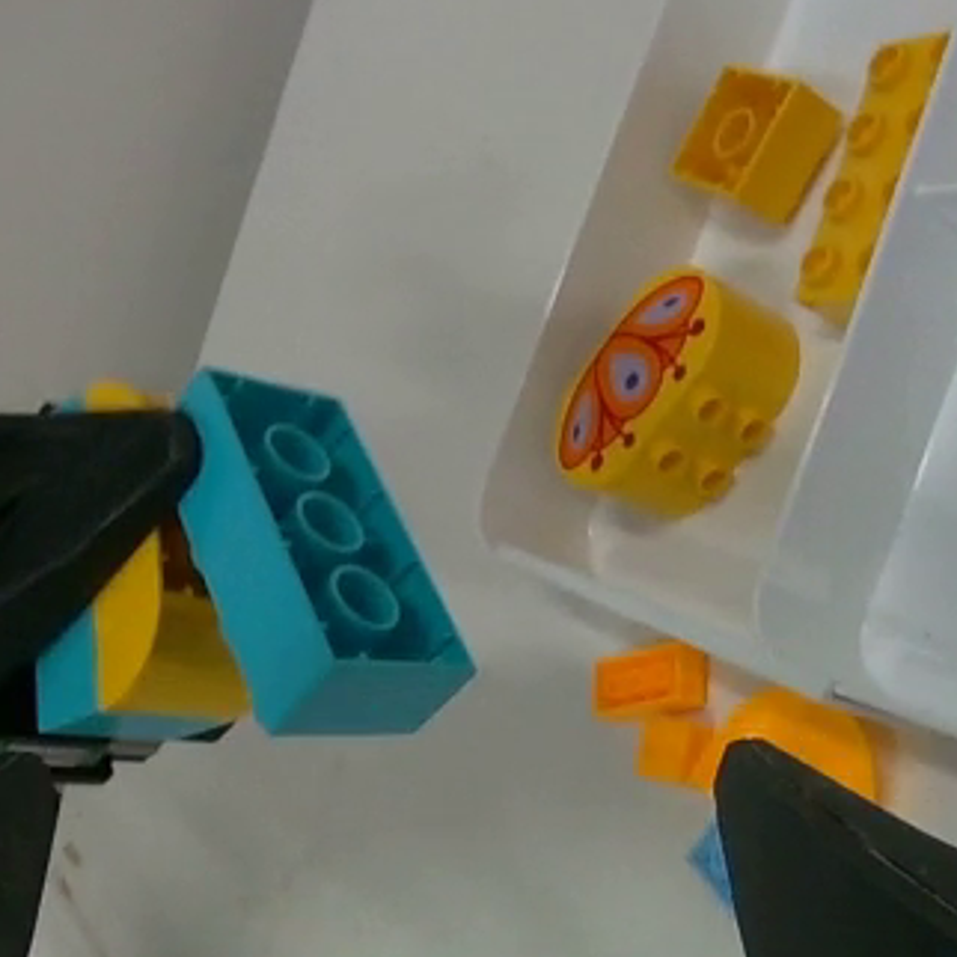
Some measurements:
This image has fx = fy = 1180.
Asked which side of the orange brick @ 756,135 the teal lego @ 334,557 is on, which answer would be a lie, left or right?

right

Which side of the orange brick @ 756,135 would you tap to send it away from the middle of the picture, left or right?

left

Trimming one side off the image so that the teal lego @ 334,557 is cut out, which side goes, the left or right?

left

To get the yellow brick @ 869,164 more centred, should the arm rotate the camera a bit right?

yes

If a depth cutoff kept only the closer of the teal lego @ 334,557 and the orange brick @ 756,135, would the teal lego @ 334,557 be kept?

yes

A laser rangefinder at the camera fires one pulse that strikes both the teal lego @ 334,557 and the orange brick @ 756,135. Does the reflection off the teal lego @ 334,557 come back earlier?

yes

